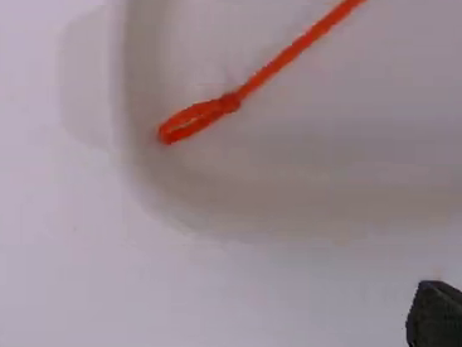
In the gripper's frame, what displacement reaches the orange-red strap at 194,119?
right by 10 mm, down by 32 mm and forward by 160 mm
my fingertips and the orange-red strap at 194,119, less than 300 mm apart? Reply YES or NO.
YES
